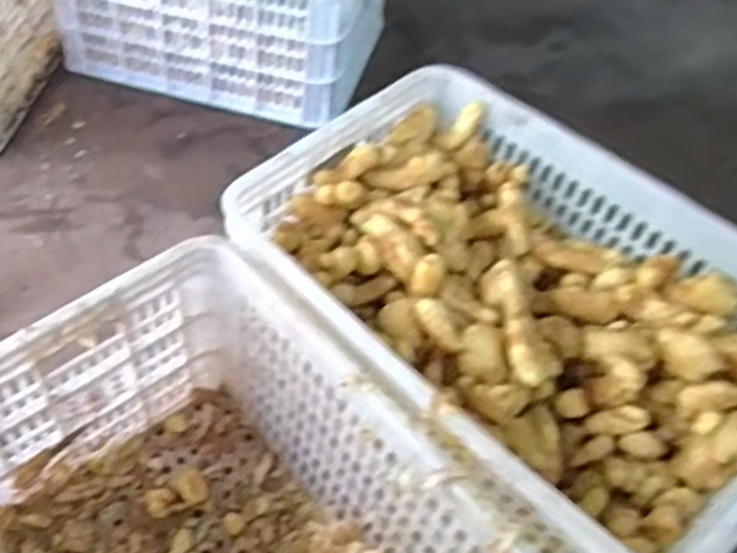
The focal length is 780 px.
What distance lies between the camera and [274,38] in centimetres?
120.7

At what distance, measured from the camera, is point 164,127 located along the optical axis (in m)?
1.287

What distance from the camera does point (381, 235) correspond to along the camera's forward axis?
2.810ft

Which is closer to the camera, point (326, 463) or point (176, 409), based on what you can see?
point (326, 463)

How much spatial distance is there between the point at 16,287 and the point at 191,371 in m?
0.327

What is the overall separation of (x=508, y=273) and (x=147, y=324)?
373 mm

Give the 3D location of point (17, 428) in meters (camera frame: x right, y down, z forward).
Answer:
(-0.360, 0.158, 0.741)

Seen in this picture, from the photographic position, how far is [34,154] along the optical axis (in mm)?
1207

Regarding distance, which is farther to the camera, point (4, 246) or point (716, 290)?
point (4, 246)

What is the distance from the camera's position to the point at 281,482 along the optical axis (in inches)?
35.80

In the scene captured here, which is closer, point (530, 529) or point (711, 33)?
point (530, 529)

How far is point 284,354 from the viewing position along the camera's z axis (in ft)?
2.549

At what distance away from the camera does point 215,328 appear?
0.865 metres

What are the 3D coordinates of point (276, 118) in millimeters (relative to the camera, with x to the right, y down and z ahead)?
(-162, -268, 1307)

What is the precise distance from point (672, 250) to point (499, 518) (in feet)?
1.333

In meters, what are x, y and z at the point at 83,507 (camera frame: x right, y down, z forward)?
(-0.327, 0.267, 0.846)

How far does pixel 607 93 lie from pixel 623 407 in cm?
80.9

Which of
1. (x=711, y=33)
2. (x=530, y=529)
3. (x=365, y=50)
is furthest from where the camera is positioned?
(x=711, y=33)

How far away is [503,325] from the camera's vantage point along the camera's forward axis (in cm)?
82.8

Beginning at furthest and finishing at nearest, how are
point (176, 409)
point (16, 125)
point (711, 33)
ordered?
point (711, 33), point (16, 125), point (176, 409)

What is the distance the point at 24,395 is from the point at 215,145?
64.3cm

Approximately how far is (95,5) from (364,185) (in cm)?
65.2

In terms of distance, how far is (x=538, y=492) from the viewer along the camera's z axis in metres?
0.664
